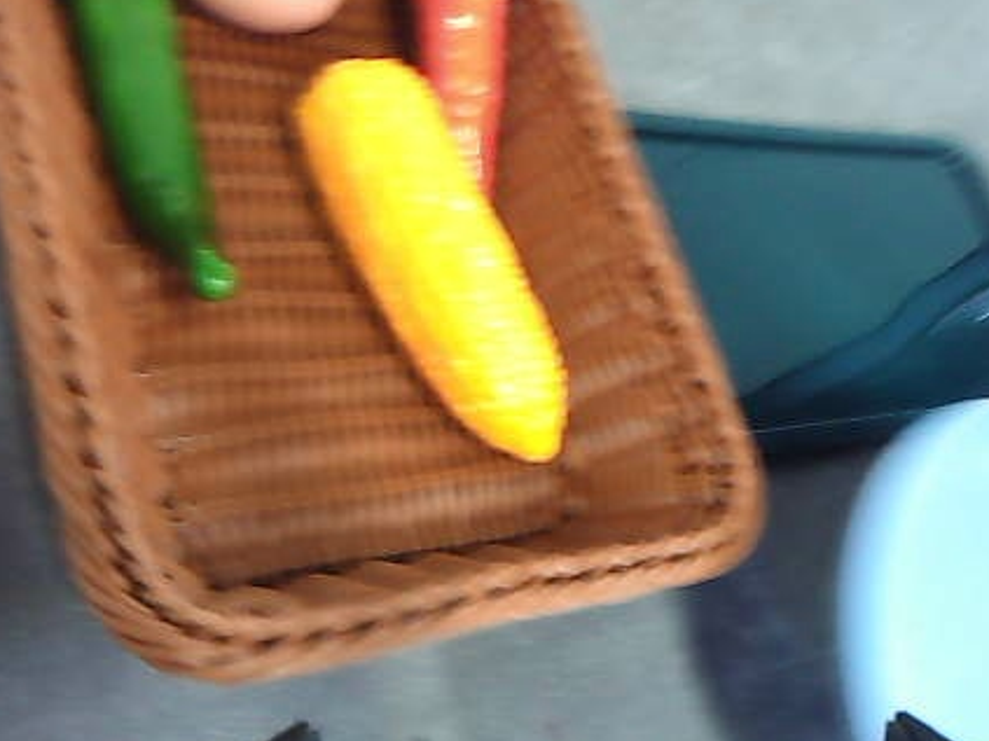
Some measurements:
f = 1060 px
Before I go further, how long is the yellow corn at (415, 220) (inches)? A rough figure will do. Format: JSON
=> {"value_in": 5}
Can I get the width of the yellow corn at (415, 220) (inches)? A rough figure will do. Format: JSON
=> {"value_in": 2}
how far apart the yellow corn at (415, 220) and the brown wicker basket at (279, 513)
Report lengths in inches. A rough figure will do. Format: JSON
=> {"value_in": 4}
what is distance of the brown wicker basket at (279, 513) to the camera
Report lengths in inches. A rough figure will do. Format: JSON
=> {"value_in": 12}
